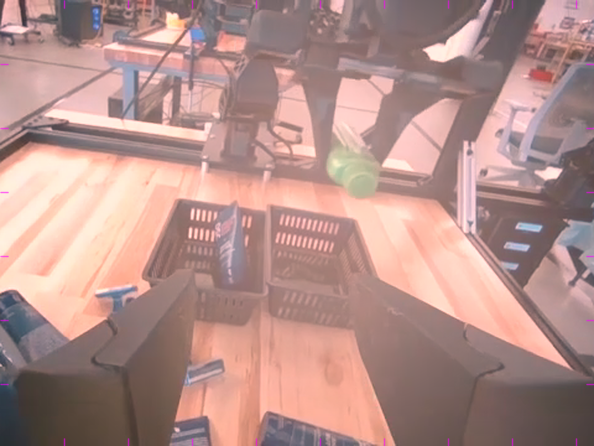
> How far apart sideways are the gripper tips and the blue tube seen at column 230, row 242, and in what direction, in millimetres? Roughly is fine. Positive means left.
20
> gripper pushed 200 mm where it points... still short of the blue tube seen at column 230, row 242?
Yes.
